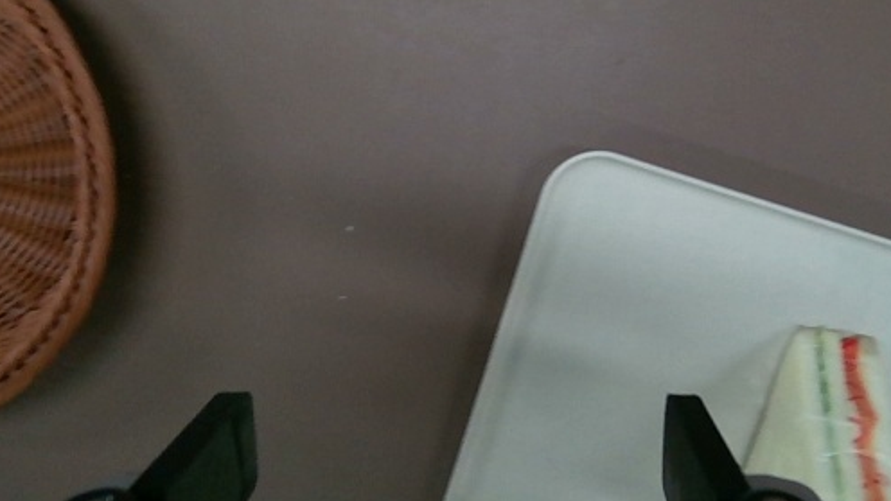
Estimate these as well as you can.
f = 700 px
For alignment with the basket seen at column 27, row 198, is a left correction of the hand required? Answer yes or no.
Yes
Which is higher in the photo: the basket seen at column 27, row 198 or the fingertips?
In the photo, the basket seen at column 27, row 198 appears higher than the fingertips.
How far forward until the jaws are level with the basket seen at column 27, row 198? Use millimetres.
Roughly 246 millimetres ahead of the tips.
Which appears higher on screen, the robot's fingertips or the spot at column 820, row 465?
The robot's fingertips are higher in the camera image.
